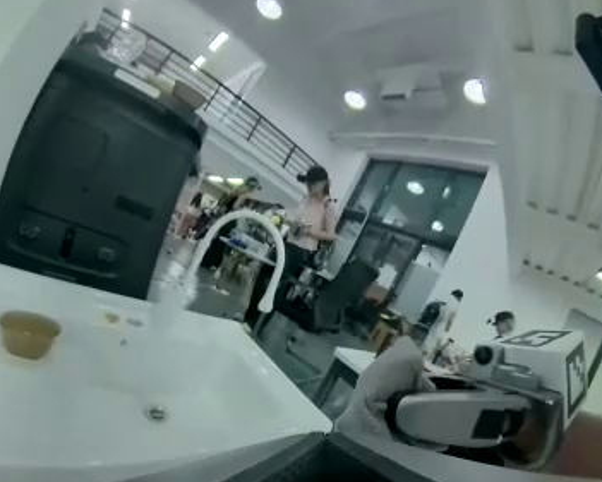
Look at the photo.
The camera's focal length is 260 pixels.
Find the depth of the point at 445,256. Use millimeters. Approximately 4566 millimeters.
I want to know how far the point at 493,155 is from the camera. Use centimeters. That's 421.9 centimeters.
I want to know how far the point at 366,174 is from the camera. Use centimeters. Roughly 657.7 centimeters.
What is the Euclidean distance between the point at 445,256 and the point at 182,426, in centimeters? Approximately 508.1 centimeters.
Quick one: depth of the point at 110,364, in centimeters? Around 46.3 centimeters.
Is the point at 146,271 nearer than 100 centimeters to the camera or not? Yes
